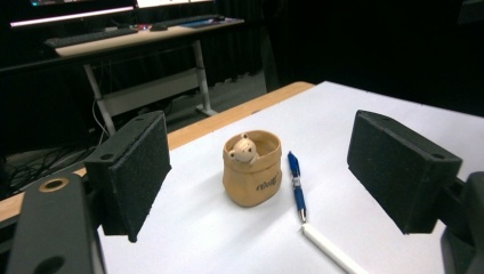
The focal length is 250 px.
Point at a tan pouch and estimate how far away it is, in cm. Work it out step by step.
Location: (251, 179)
Edge pixels: (224, 168), (280, 168)
Size in the image = 280 − 224 = 56 px
True size ≈ 7.5 cm
Distance from the camera = focal length × true size / size in the image = 250 × 7.5 / 56 = 33.5 cm
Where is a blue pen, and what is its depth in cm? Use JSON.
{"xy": [292, 160], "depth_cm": 40.7}
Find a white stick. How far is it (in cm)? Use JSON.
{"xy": [315, 236], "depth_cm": 28.3}
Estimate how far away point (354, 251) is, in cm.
27.5
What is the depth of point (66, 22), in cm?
134.7
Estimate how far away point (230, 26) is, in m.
1.364
